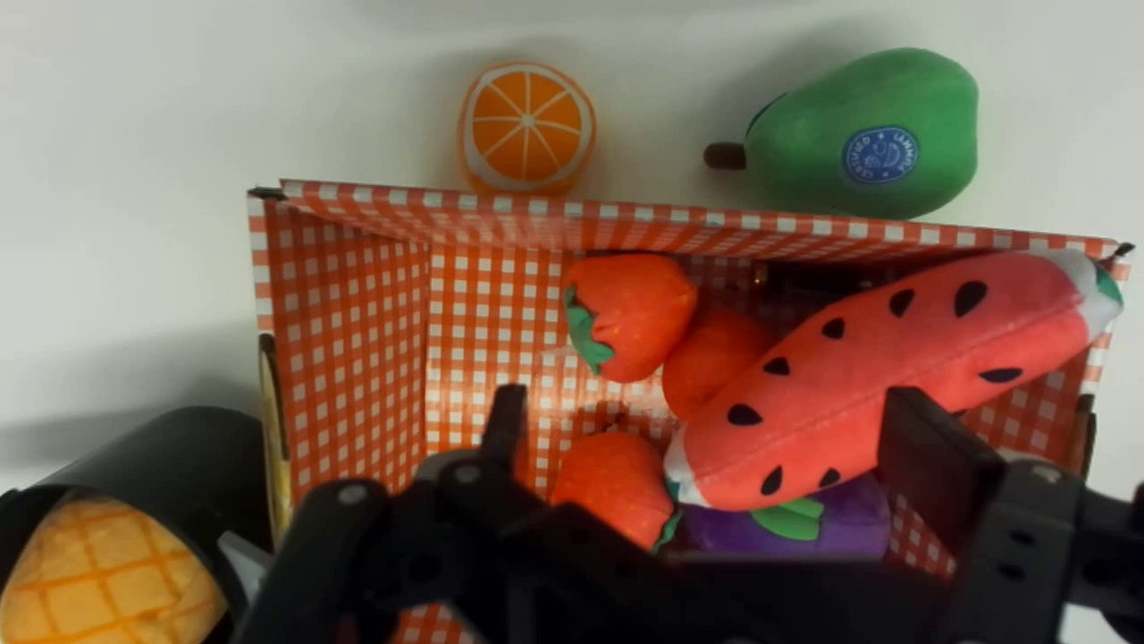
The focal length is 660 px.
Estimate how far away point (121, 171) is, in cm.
29.9
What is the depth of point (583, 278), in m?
0.264
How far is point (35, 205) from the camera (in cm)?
30.5
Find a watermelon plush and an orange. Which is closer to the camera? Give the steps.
Watermelon plush: at (963, 329), depth: about 18.5 cm
Orange: at (525, 132), depth: about 24.6 cm
Compare the depths: 18.5 < 24.6
Closer to the camera: watermelon plush
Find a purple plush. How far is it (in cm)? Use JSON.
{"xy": [855, 508], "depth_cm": 25.3}
